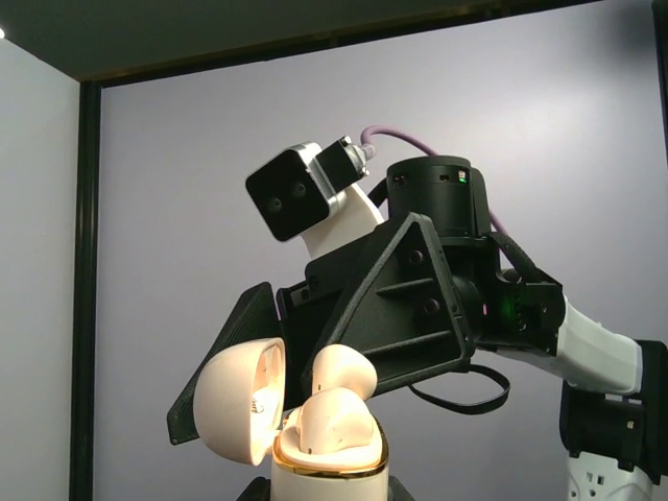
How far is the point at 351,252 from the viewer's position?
225 millimetres

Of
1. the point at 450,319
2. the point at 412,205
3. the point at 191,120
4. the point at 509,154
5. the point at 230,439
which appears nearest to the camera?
the point at 230,439

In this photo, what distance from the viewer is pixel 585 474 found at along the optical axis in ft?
1.44

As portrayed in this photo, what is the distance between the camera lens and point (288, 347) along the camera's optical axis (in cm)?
24.0

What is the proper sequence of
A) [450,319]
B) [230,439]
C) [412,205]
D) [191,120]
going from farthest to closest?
[191,120] → [412,205] → [450,319] → [230,439]

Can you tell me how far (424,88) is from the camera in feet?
2.50

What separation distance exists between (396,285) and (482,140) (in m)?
0.61

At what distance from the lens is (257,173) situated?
9.52 inches

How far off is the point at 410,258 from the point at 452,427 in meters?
0.58

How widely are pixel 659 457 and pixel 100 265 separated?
2.955 ft

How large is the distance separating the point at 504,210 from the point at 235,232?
45.5 cm

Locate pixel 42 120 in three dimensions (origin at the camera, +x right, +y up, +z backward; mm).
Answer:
(-522, 233, -798)

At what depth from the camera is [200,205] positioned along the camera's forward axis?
0.83 meters

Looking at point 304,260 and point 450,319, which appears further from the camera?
point 304,260

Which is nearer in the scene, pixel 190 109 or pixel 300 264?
pixel 300 264

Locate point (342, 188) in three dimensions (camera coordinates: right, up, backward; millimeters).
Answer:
(5, 32, -237)

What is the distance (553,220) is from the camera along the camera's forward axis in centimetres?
68.9

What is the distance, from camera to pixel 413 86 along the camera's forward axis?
76.4 centimetres

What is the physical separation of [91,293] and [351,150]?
2.607 feet

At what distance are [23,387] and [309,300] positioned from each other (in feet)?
2.40

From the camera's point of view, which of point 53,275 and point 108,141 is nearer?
point 53,275

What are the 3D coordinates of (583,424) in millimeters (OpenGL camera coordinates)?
(254, -176, -460)

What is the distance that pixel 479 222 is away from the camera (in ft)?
1.01
